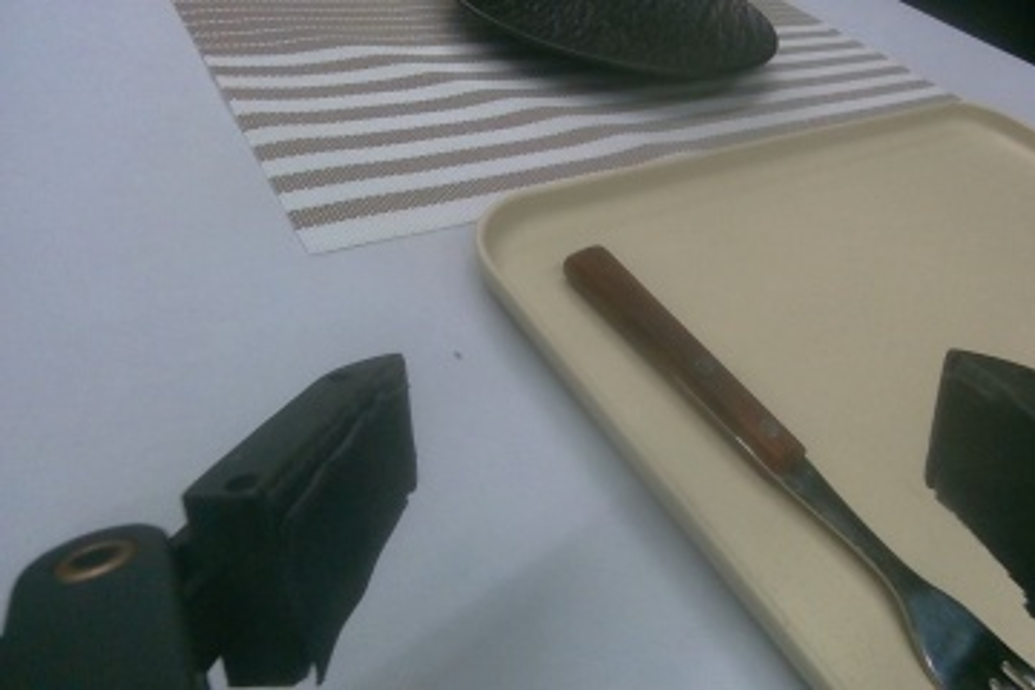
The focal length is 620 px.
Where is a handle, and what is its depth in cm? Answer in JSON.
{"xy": [616, 294], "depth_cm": 20.0}
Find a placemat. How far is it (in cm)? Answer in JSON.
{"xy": [409, 116], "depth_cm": 27.4}
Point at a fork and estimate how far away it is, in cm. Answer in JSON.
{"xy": [967, 656], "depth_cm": 14.3}
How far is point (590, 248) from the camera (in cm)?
21.2
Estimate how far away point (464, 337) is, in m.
0.189
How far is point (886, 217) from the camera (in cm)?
29.1
